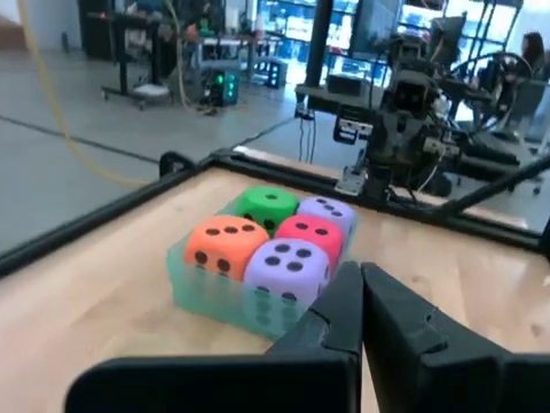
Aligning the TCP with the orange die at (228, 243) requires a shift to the left.
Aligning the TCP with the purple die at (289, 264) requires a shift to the left.
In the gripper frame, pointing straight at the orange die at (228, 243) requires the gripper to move down.
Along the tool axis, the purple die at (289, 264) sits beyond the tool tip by 252mm.
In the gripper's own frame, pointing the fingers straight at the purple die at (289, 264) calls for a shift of 49mm to the left and 131mm down.
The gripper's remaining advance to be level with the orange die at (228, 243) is 281mm.
